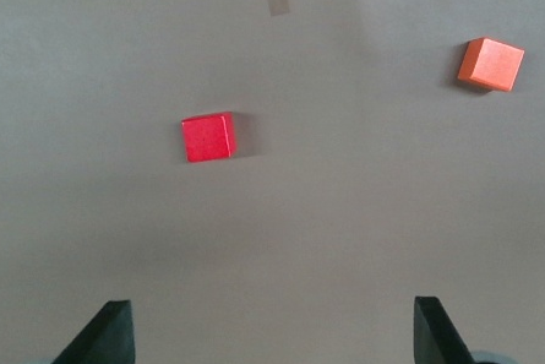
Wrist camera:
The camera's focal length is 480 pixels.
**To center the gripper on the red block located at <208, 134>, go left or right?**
Left

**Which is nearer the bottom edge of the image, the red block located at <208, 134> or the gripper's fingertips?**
The gripper's fingertips

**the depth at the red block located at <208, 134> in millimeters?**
534 millimetres

